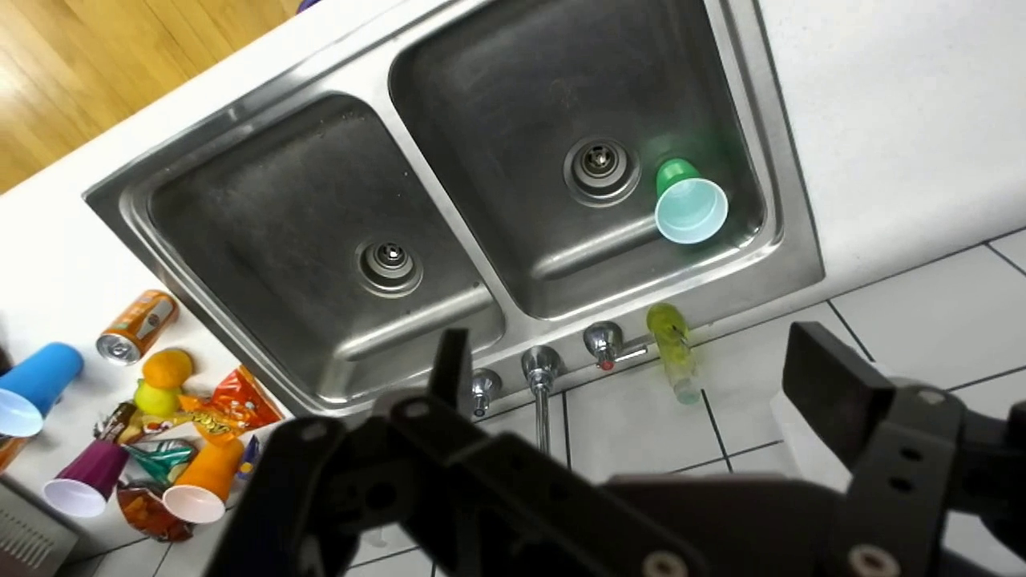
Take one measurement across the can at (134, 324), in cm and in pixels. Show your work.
Actual span ≈ 5.6 cm
Opposite edges: (122, 312), (152, 342)
Span in pixels = √((152 - 122)² + (342 - 312)²) = 42 px
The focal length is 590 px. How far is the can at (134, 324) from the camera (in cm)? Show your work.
Depth = focal length · actual span / span in pixels = 590 · 5.6 / 42 = 78.7 cm
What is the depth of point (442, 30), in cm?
64.3
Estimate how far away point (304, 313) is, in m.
0.996
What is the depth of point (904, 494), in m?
0.084
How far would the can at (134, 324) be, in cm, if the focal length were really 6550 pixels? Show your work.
Depth = focal length · actual span / span in pixels = 6550 · 5.6 / 42 = 873.3 cm
